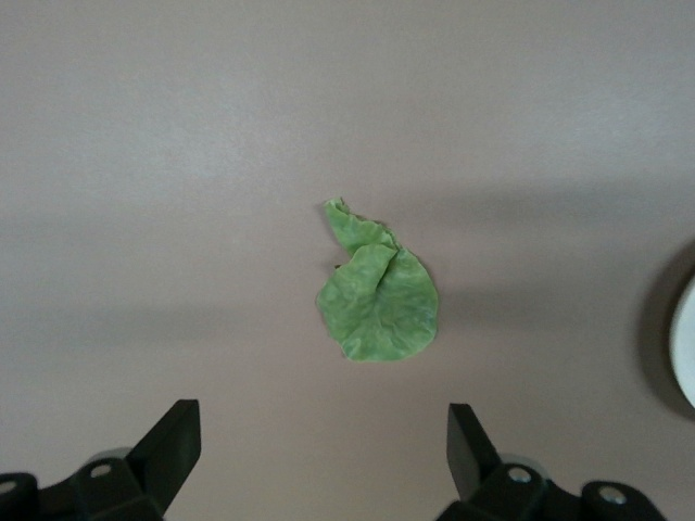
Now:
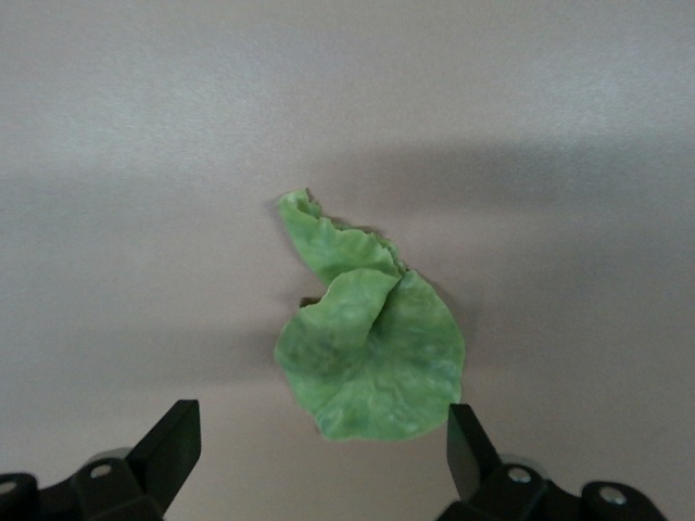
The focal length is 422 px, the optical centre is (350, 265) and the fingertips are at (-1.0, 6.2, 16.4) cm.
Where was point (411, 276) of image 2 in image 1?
[403, 251]
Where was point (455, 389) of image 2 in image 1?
[432, 326]
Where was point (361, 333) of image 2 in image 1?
[373, 285]
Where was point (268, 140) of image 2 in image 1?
[318, 168]
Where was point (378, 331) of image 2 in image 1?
[383, 286]
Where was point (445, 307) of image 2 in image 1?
[425, 271]
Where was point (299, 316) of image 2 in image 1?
[334, 275]
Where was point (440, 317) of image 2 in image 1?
[421, 277]
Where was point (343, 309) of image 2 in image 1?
[362, 269]
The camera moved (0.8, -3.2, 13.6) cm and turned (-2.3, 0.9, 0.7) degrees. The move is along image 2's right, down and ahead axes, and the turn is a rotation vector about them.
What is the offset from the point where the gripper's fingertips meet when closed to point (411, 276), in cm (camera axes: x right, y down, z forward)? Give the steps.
Same point in image 1: (403, 251)
Lens distortion: small
With the camera's turn undone = (403, 251) rotated by (2.3, -0.9, -0.7) degrees = (396, 233)
Disparity in y = 233 - 276 = -43 px
Pixels from centre = 233 - 265 = -32 px
Depth = (focal length × move down - pixels from centre × move ahead) / disparity = (422 × (-3.2) - (-32) × 13.6) / (-43) = (-1350.4 - (-435.2)) / (-43) = -915.2 / (-43) = 21.3 cm
Right of the camera = (x - centre x) × depth / focal length = (411 - 350) × 21.3 / 422 = 3.1 cm
Down from the camera = (y - centre y) × depth / focal length = (276 - 265) × 21.3 / 422 = 0.6 cm
Offset = (right, down, depth) - fingertips = (3.1, 0.6, 21.3) - (-1.0, 6.2, 16.4) = (4.1, -5.6, 4.9) cm
If I closed now, would that point be between the fingertips? no
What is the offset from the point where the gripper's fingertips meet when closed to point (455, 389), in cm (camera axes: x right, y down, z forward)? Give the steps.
Same point in image 1: (432, 326)
Lens distortion: small
With the camera's turn undone = (432, 326) rotated by (2.3, -0.9, -0.7) degrees = (425, 308)
Disparity in y = 308 - 389 = -81 px
Pixels from centre = 308 - 265 = 43 px
Depth = (focal length × move down - pixels from centre × move ahead) / disparity = (422 × (-3.2) - 43 × 13.6) / (-81) = (-1350.4 - 584.8) / (-81) = -1935.2 / (-81) = 23.9 cm
Right of the camera = (x - centre x) × depth / focal length = (455 - 350) × 23.9 / 422 = 5.9 cm
Down from the camera = (y - centre y) × depth / focal length = (389 - 265) × 23.9 / 422 = 7.0 cm
Offset = (right, down, depth) - fingertips = (5.9, 7.0, 23.9) - (-1.0, 6.2, 16.4) = (6.9, 0.8, 7.5) cm
If I closed now, would that point be between the fingertips? no
